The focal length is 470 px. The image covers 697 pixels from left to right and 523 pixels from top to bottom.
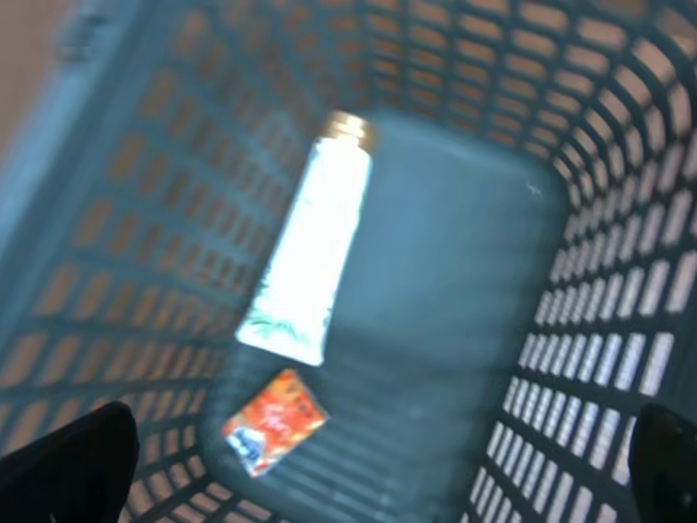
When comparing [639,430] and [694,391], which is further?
[694,391]

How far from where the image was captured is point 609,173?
30.8 cm

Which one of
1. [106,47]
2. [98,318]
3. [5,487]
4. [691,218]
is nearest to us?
[5,487]

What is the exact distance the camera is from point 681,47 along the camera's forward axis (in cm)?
21.1

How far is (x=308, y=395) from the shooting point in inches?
14.96

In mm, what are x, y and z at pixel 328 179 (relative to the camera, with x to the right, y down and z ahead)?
(-16, -69, 398)

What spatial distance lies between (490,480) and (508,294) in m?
0.146

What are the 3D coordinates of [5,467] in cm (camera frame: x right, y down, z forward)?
(-4.8, 2.9, 6.8)

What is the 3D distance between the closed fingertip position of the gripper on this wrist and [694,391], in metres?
0.127

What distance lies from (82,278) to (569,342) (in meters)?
0.277

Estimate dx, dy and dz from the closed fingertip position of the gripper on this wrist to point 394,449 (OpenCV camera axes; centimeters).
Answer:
(3.4, 12.0, 29.0)

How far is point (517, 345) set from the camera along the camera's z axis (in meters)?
0.380

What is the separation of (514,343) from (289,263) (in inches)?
7.78

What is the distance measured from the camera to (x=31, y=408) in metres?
0.245

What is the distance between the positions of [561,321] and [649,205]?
10.2 cm

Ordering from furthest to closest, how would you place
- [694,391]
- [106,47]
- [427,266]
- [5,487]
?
[427,266], [106,47], [694,391], [5,487]

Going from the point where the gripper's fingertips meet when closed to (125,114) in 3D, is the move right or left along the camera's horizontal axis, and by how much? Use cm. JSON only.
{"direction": "left", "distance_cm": 11.5}

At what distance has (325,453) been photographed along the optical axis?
0.392 metres

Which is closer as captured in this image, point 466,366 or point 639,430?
point 639,430

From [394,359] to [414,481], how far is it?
0.324 feet

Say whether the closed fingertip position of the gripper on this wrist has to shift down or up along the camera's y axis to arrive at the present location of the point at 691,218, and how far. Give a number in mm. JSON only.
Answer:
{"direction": "up", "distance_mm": 52}

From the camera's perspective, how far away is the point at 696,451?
6.8 cm

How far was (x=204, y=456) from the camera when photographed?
400mm

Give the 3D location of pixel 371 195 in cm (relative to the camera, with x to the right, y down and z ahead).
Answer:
(2.1, -5.9, 42.0)

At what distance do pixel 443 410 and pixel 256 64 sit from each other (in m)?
0.296

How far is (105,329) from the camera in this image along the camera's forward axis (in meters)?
0.274

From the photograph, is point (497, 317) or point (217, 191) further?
point (497, 317)
